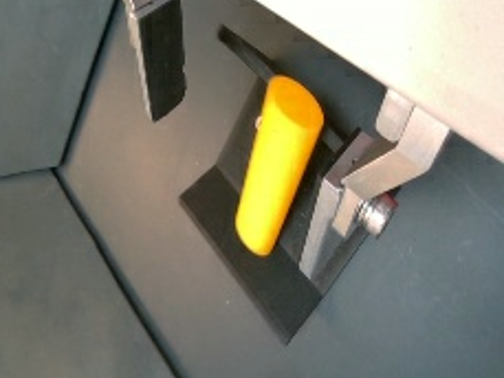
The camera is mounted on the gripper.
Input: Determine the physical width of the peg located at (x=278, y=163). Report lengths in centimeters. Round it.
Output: My estimate is 3 cm.
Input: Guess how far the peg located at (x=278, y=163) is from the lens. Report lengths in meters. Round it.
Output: Close to 0.20 m.
